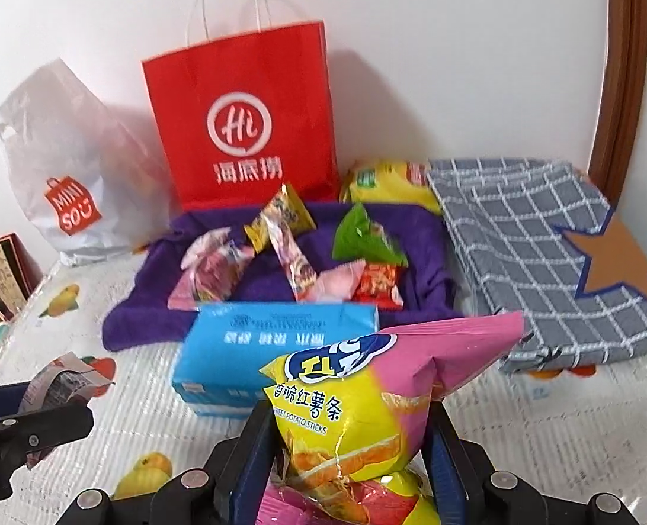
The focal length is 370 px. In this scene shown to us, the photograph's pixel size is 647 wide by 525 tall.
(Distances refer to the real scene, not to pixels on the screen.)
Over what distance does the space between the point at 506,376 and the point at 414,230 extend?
20.9 centimetres

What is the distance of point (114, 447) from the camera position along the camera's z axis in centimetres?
25.8

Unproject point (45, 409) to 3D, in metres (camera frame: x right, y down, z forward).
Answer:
(-0.129, 0.060, 0.120)

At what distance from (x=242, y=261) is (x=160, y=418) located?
186 millimetres

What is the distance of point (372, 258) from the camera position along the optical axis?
0.40 meters

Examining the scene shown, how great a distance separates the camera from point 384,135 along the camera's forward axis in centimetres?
54.8

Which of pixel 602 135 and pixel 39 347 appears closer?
pixel 39 347

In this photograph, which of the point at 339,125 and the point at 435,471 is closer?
the point at 435,471

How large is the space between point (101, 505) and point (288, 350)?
0.665ft

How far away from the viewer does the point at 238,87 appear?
15.72 inches

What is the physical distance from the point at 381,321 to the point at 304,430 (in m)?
0.23

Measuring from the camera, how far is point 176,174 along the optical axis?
477 mm

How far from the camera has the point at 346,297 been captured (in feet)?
1.13

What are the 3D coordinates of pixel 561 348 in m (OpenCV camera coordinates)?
(0.205, 0.068, 0.260)

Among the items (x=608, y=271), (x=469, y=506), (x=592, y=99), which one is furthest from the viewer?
(x=592, y=99)

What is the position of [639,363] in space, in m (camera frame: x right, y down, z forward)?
(0.330, 0.091, 0.263)

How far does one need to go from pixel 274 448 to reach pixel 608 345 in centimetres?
33.0

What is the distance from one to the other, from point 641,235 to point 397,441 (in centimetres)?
62.7

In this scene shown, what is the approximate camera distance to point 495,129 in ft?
1.71

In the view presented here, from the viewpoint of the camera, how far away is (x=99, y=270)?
48.9 centimetres

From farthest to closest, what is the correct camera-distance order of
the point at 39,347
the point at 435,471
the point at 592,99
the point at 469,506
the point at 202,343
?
1. the point at 592,99
2. the point at 39,347
3. the point at 202,343
4. the point at 435,471
5. the point at 469,506

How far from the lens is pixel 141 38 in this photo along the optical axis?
451 mm

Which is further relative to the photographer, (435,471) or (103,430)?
(103,430)
